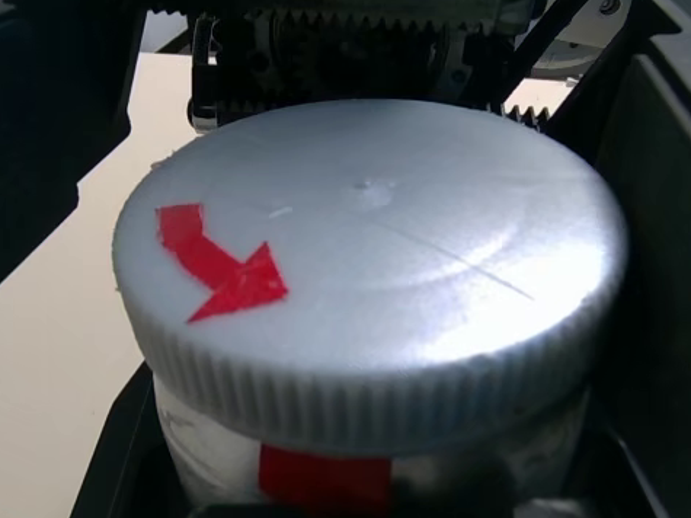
point-to-point distance the cap at pixel (373, 290)–point (272, 307): 1.1 centimetres
the cap at pixel (373, 290) distance from lens: 6.0 centimetres
sensor-to-point (368, 493) distance: 5.9 centimetres
point (368, 493) ↔ point (332, 242) distance: 2.8 centimetres
point (272, 307) z distance from camera: 5.8 centimetres
nearer the camera, point (127, 154) or point (332, 242): Point (332, 242)
sensor-to-point (374, 502) distance: 6.0 centimetres
